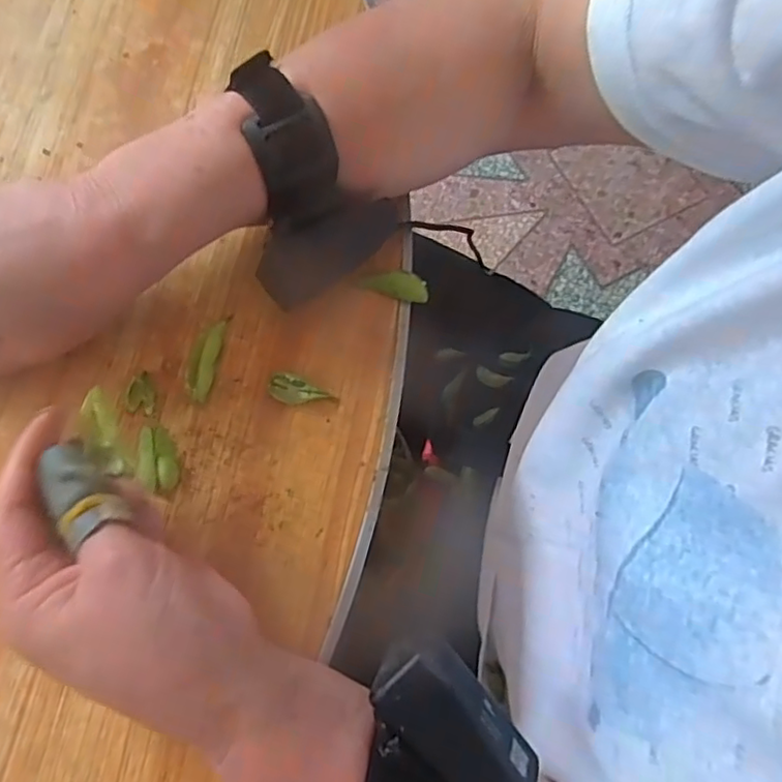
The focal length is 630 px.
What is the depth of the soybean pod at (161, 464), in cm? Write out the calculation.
Edge pixels: (158, 425), (158, 494)
True size ≈ 3.4 cm
Size in the image = 494 - 425 = 69 px
Distance from the camera = focal length · true size / size in the image = 630 · 3.4 / 69 = 31.0 cm
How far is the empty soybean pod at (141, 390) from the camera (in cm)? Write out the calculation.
Edge pixels: (141, 371), (142, 414)
True size ≈ 2.1 cm
Size in the image = √((142 - 141)² + (414 - 371)²) = 43 px
Distance from the camera = focal length · true size / size in the image = 630 · 2.1 / 43 = 30.8 cm
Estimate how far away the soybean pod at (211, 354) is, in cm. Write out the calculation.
Edge pixels: (223, 318), (201, 403)
True size ≈ 4.4 cm
Size in the image = √((223 - 201)² + (403 - 318)²) = 88 px
Distance from the camera = focal length · true size / size in the image = 630 · 4.4 / 88 = 31.5 cm
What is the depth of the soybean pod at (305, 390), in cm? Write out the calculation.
Edge pixels: (276, 373), (332, 401)
True size ≈ 3.1 cm
Size in the image = √((332 - 276)² + (401 - 373)²) = 63 px
Distance from the camera = focal length · true size / size in the image = 630 · 3.1 / 63 = 31.0 cm
